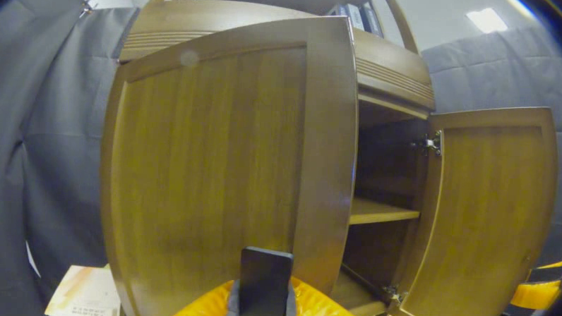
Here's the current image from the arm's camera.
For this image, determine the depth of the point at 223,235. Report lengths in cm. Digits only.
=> 15.4
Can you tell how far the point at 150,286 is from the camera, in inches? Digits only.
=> 6.2
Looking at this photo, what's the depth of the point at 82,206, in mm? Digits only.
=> 566
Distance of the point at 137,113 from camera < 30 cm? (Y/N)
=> Y
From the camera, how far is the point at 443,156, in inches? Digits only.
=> 14.0
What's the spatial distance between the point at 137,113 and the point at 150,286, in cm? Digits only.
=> 19.2
